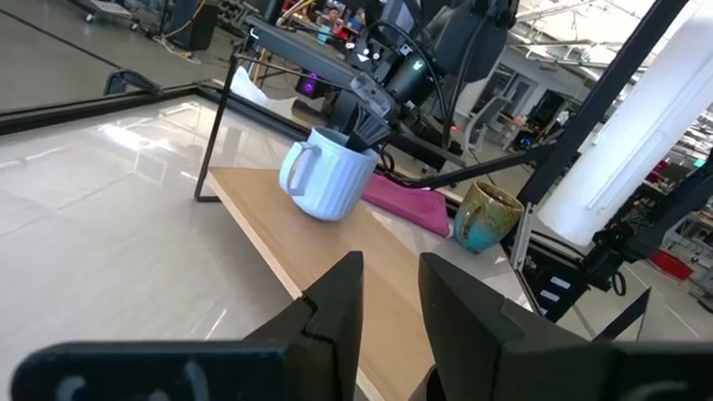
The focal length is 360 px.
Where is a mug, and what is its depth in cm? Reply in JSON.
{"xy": [325, 185], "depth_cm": 39.4}
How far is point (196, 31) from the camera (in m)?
3.902
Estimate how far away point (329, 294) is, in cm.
7.6
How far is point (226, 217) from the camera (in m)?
0.445
